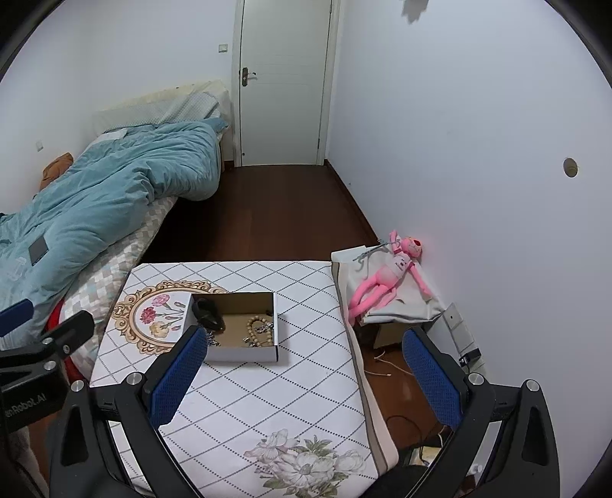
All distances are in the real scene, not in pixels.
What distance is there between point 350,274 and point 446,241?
405 mm

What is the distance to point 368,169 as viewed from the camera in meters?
1.366

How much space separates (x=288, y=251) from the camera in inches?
52.85

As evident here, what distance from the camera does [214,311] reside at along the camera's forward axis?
0.460m

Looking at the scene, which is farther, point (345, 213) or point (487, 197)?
point (345, 213)

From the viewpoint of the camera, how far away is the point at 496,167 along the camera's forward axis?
1.527ft

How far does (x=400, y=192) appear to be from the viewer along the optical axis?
103.3 cm

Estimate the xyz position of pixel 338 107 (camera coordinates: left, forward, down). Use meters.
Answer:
(-0.298, 1.736, -1.335)

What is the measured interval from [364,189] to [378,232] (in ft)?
1.127

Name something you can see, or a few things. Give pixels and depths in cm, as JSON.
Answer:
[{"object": "box", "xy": [240, 351], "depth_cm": 37.7}, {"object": "pink plush toy", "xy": [386, 279], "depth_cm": 90.6}]

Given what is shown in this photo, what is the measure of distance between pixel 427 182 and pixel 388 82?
632 mm

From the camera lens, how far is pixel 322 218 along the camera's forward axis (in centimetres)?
160.6

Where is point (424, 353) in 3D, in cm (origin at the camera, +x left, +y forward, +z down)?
(-5.0, 8.4, 3.9)

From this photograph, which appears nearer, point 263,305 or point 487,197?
point 263,305

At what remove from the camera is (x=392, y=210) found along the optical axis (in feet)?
3.715

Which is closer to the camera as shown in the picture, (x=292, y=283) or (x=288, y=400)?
(x=288, y=400)

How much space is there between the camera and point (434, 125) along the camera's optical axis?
691 millimetres

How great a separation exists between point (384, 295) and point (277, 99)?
6.411 feet
